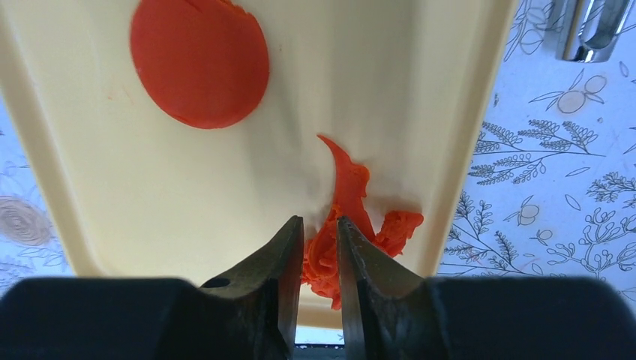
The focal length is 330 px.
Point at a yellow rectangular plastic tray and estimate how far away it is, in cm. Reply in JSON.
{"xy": [171, 195], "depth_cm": 18.4}
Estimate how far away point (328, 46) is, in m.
0.141
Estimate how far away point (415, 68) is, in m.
0.144
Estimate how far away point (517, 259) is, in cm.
19.3
